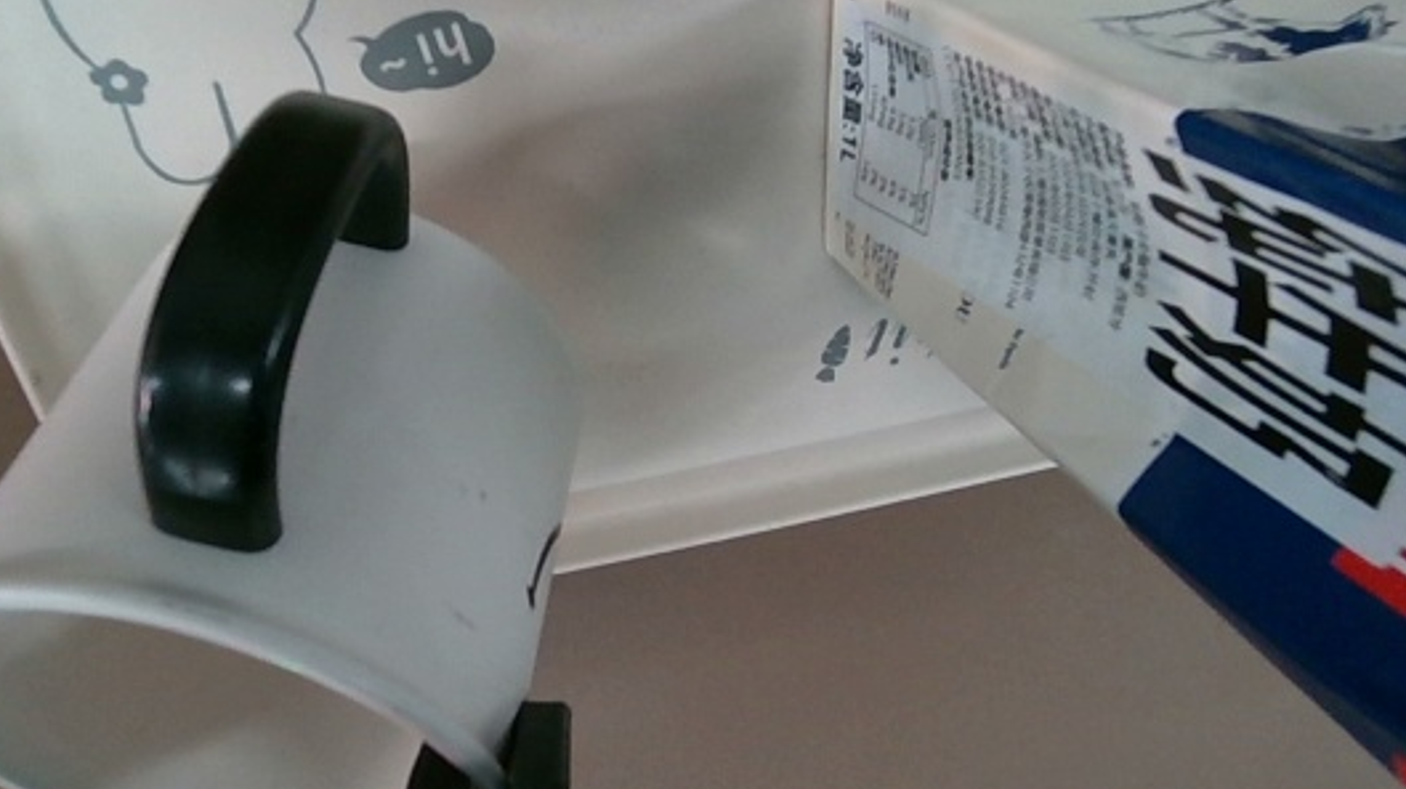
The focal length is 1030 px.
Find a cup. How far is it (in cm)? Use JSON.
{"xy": [280, 522], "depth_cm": 12.3}
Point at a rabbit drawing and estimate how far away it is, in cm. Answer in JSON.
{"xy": [166, 3], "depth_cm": 20.3}
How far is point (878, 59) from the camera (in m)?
0.21
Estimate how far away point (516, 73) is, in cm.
22.2
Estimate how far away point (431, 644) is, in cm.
13.1
